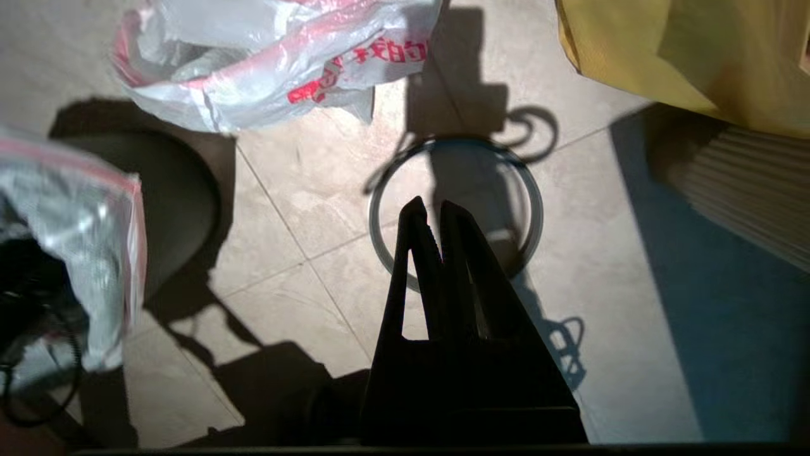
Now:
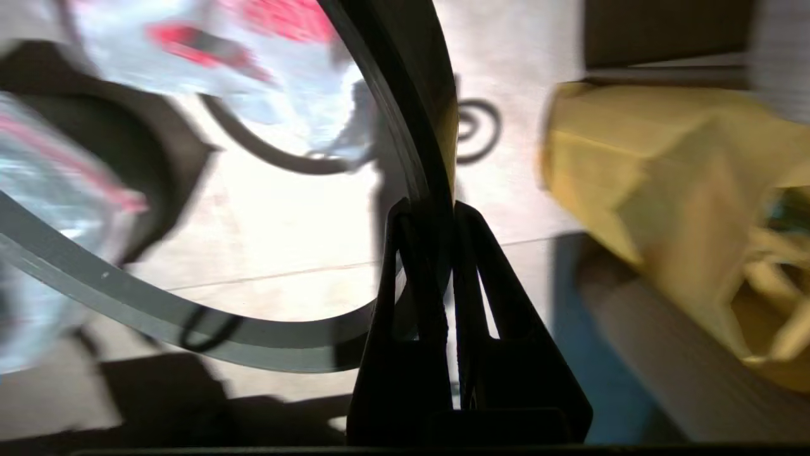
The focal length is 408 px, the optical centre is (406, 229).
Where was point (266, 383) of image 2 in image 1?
[359, 357]
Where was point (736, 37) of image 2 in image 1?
out of view
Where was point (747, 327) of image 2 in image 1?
out of view
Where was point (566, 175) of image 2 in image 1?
[594, 40]
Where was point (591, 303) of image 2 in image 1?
[676, 183]
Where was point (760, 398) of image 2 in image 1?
out of view
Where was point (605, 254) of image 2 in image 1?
[679, 124]
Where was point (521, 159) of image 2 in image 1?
[543, 48]
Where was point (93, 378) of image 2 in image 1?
[212, 384]
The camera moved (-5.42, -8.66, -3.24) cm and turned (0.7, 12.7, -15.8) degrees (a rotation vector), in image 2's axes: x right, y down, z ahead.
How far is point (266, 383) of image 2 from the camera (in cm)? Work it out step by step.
Same point in image 1: (359, 357)
Lens distortion: small
Corrected for the turn = (359, 357) rotated by (-0.7, -12.7, 15.8) degrees = (227, 339)
Disparity in y = 339 - 383 = -44 px
Pixels from centre = 339 - 229 = 110 px
Depth = (focal length · move down - pixels from centre · move ahead) / disparity = (408 · (-8.66) - 110 · (-3.24)) / (-44) = (-3533.28 - (-356.4)) / (-44) = -3176.88 / (-44) = 72.2 cm
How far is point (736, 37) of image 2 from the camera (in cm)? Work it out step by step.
Same point in image 1: out of view, so can't triangulate
Depth ≈ 46.5 cm
